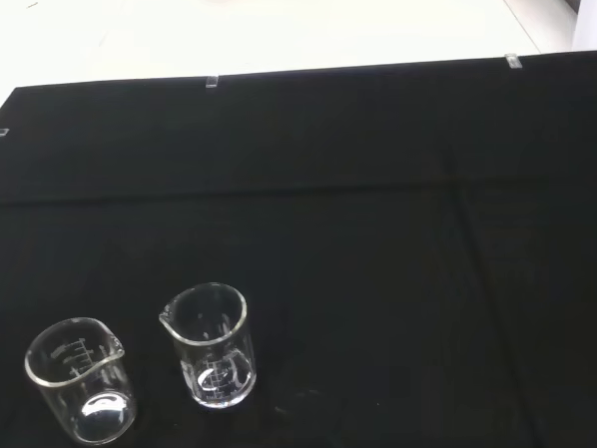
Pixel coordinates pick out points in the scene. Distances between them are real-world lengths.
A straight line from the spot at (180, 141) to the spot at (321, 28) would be 181.0 centimeters long.
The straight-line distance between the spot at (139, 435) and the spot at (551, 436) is 34.9 centimeters.
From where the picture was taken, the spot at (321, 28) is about 253.9 centimeters away.
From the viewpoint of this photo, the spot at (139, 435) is 53.4 centimeters away.
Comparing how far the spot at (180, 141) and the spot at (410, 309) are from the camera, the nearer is the spot at (410, 309).
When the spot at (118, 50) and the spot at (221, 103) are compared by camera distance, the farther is the spot at (118, 50).
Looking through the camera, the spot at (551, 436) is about 51.3 centimeters away.
